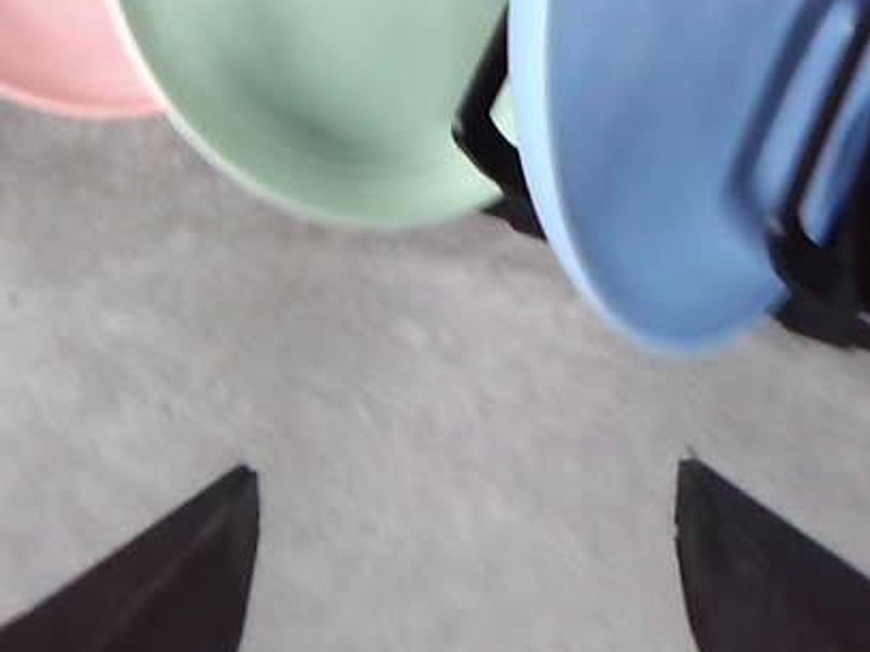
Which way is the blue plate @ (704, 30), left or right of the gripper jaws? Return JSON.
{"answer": "right"}
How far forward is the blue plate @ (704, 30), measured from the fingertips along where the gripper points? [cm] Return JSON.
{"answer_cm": 20.5}
